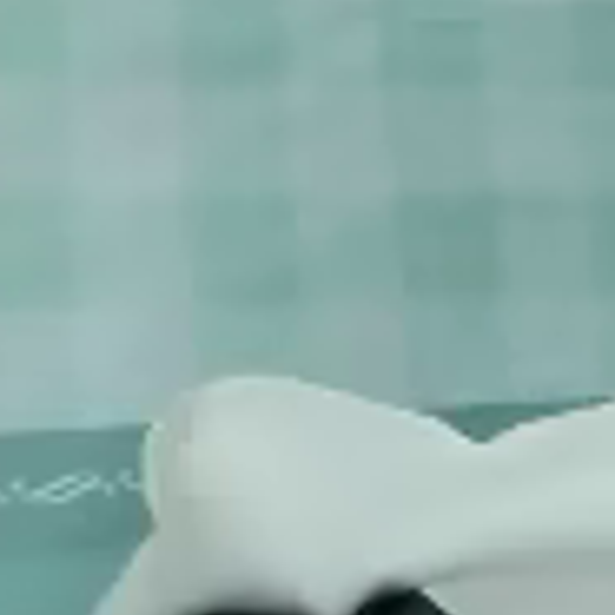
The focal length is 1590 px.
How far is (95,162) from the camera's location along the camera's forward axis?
0.537 meters

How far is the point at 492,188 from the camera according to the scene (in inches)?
22.86

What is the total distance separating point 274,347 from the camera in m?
0.542

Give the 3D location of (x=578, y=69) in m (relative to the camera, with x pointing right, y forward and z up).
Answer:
(0.103, 0.603, 0.090)

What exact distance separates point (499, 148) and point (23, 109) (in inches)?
6.81

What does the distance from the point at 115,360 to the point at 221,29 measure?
0.126 meters

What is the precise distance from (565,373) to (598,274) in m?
0.041

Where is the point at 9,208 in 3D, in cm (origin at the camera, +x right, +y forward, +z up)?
(-9.7, 52.4, 3.2)

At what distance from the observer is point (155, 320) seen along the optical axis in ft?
1.740

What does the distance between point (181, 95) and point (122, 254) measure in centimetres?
6.2

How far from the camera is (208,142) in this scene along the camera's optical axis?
551 millimetres

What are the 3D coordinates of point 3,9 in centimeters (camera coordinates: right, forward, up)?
(-10.2, 54.0, 10.0)

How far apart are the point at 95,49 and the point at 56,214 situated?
61 mm

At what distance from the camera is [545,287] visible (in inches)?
22.78

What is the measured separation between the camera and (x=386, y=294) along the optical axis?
1.833 feet

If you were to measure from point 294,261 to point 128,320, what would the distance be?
6.3 cm

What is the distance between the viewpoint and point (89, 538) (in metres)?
0.506

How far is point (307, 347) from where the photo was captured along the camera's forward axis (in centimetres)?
54.5
